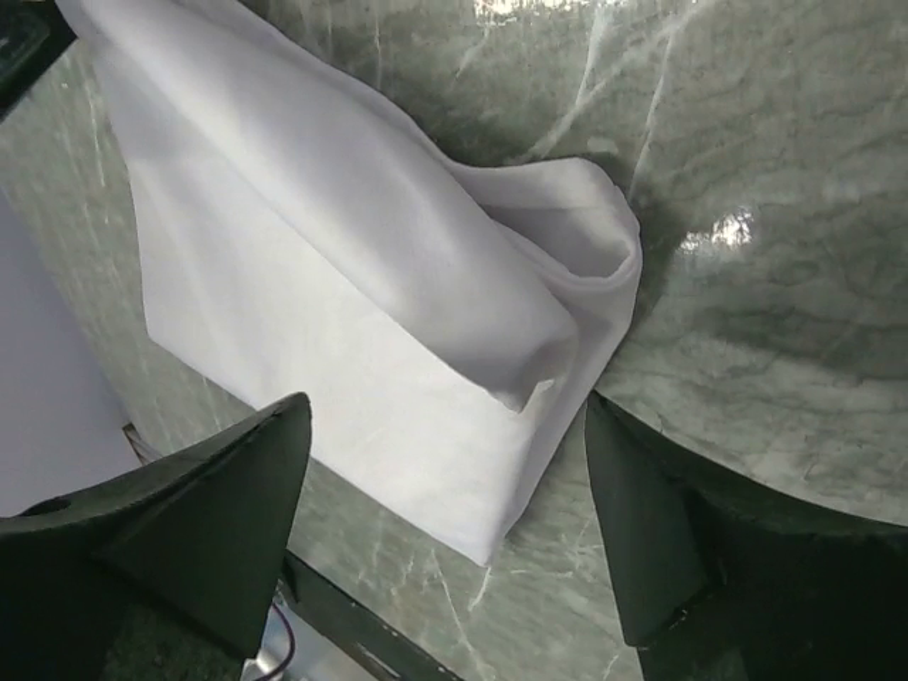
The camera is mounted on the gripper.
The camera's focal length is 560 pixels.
- Does the hand's line of travel pass the little white cloth at x=446, y=301 at a distance of 3.4 cm or less? (yes/no)
- Yes.
- Project the fingertip-to-little white cloth at x=446, y=301 vector onto the approach axis: how long is it (cm)?
- 1.8 cm.
